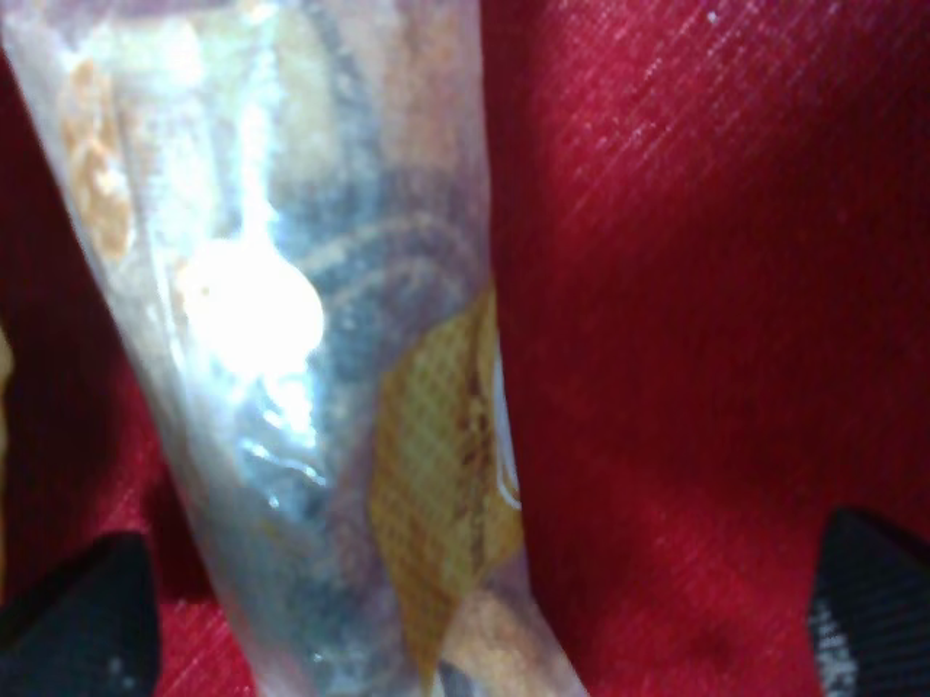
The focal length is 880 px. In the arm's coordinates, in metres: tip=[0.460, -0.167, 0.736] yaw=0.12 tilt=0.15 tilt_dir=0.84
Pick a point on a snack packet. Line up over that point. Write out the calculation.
Snack packet: pixel (336, 363)
Going straight down, the gripper lands at: (497, 567)
Gap right in the image ≈ -0.019 m
Gap up in the image ≈ 0.043 m
Image right, in the arm's axes = (cos(yaw), sin(yaw)) = (cos(0.12), sin(0.12)) = (0.993, 0.120)
Image up, in the arm's axes = (-sin(yaw), cos(yaw)) = (-0.120, 0.993)
Move = gap right · image right + gap up · image up = -0.019 · (0.993, 0.120) + 0.043 · (-0.120, 0.993) = (-0.024, 0.040) m
Target = tip + move = (0.460, -0.167) + (-0.024, 0.040) = (0.436, -0.127) m
Length of the move = √((-0.024)² + 0.040²) = 0.047 m
Lined up already (within 0.02 m)? 0.047 ≥ 0.02, so no
